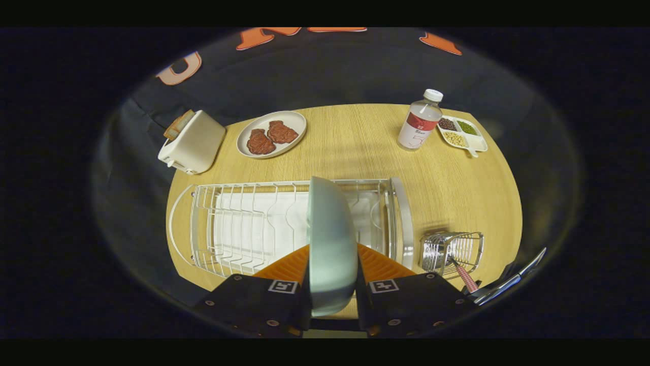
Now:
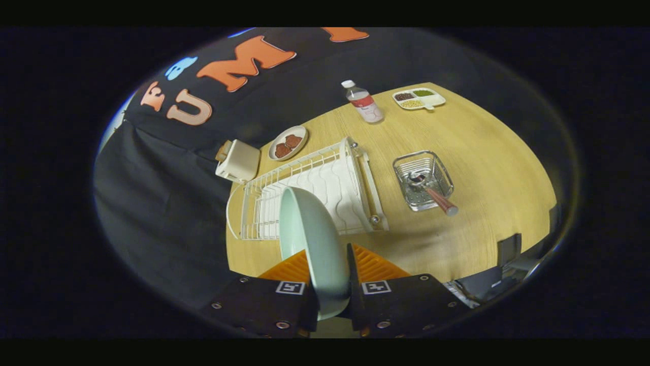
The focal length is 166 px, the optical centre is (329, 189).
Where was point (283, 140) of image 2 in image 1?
[265, 126]
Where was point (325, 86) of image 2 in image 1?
[350, 70]
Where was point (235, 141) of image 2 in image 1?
[199, 113]
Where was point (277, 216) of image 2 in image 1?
[243, 241]
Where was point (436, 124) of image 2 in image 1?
[470, 175]
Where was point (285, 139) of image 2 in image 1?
[268, 124]
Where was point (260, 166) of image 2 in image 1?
[219, 155]
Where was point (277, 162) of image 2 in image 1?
[246, 158]
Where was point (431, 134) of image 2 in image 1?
[464, 187]
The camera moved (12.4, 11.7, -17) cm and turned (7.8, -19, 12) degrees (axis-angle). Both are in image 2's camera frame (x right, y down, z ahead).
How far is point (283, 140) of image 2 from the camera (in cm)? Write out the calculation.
In image 1: (265, 126)
Lens distortion: too large to triangulate
Depth: about 65.9 cm
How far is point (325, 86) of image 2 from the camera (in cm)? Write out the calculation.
In image 1: (350, 70)
Lens distortion: too large to triangulate
Depth: about 56.9 cm
